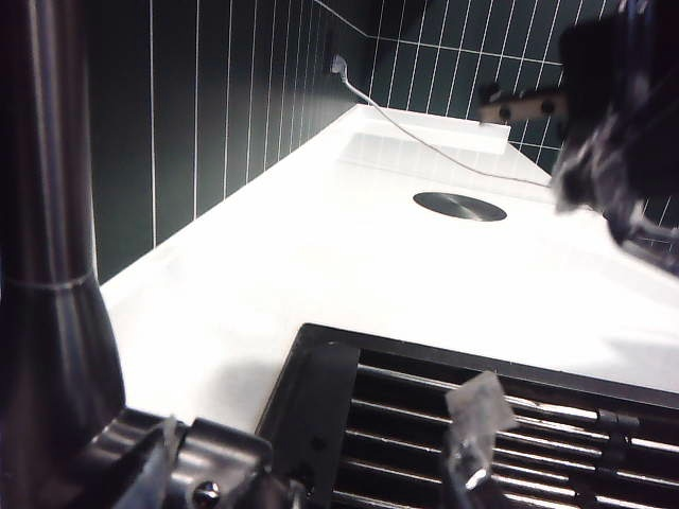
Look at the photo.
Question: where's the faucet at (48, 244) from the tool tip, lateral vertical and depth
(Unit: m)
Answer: 0.076 to the left / 0.016 up / 0.056 forward

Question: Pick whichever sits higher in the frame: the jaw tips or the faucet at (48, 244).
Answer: the faucet at (48, 244)

